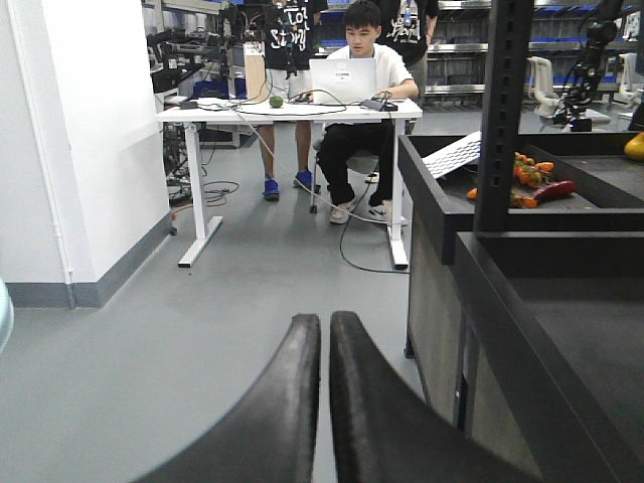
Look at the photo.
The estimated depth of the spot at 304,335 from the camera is 0.102m.
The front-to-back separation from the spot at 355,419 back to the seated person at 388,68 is 2.564m.
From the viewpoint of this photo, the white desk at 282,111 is 2.315m away.
